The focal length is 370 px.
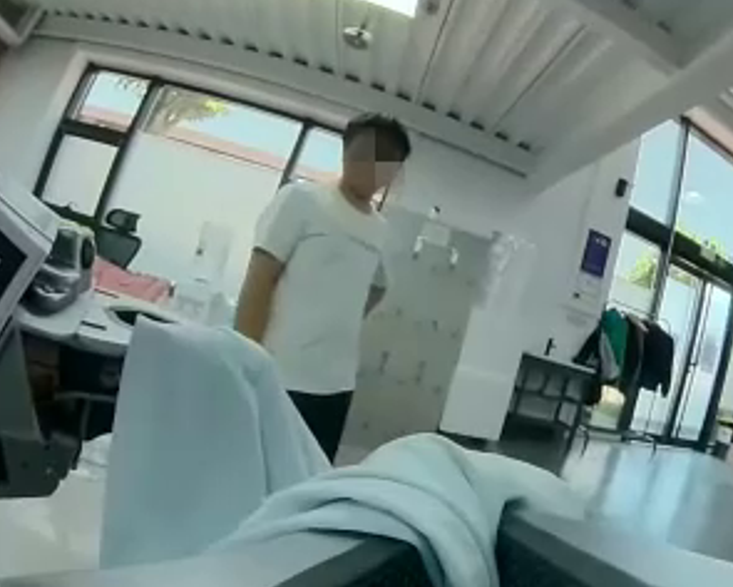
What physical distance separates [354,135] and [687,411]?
5202 mm

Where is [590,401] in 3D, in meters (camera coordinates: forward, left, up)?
(3.039, -2.085, -1.052)

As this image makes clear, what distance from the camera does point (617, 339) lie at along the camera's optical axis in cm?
303.9

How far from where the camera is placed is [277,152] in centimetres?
352.6

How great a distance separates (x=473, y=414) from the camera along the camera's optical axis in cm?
280.2

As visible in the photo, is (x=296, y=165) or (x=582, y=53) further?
(x=296, y=165)

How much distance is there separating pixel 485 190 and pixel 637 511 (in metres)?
2.868

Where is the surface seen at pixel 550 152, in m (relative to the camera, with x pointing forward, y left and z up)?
(2.849, -1.522, 1.246)

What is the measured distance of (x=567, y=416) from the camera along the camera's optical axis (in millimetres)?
3211

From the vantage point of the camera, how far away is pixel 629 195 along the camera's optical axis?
10.767ft

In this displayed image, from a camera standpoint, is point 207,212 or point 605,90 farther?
point 207,212

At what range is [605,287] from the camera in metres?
3.270

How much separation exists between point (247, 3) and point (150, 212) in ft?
6.511

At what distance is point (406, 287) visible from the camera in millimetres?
2821

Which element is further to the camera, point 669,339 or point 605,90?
point 669,339

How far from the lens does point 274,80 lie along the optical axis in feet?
10.442

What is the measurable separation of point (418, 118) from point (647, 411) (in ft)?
13.808

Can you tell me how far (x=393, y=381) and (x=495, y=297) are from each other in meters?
1.044

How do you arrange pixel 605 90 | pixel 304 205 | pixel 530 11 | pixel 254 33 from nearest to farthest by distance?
pixel 304 205 < pixel 530 11 < pixel 605 90 < pixel 254 33

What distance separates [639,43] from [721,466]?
4599 mm

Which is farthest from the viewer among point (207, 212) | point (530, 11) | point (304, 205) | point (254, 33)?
point (207, 212)

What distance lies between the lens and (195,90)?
3520mm

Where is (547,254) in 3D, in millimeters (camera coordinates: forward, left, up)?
(3262, -1702, 386)
